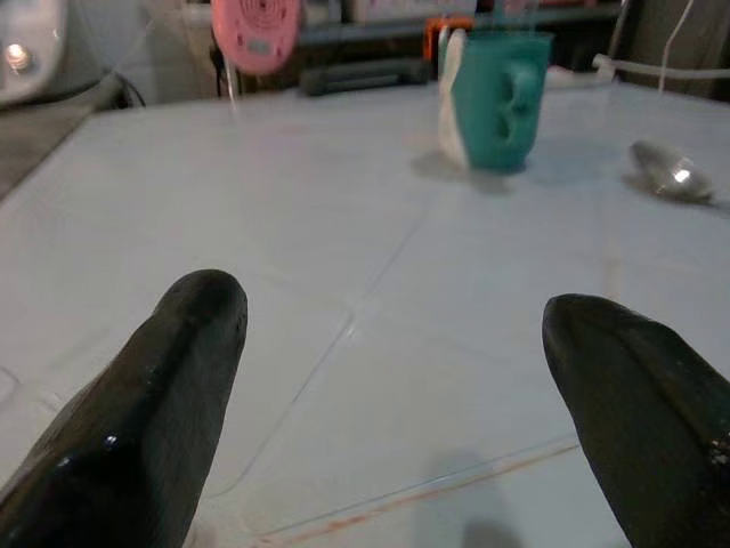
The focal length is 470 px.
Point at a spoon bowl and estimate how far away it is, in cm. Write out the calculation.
Position in the image: (670, 174)
Edges: (659, 196), (679, 155)
Size in pixels = √((679 − 659)² + (196 − 155)²) = 46 px
True size ≈ 2.9 cm
Distance = focal length × true size / size in pixels = 470 × 2.9 / 46 = 29.6 cm
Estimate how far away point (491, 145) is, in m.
0.34
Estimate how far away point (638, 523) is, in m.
0.07
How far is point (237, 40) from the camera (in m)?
0.64
